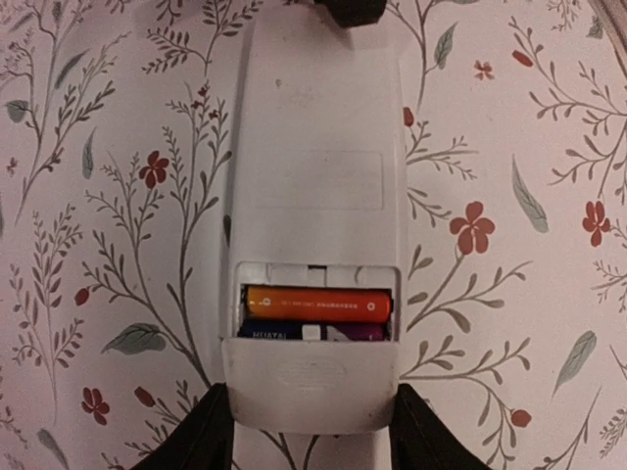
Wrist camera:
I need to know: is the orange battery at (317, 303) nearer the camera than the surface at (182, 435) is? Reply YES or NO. NO
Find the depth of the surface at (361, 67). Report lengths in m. 0.102
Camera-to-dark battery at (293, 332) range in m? 0.093
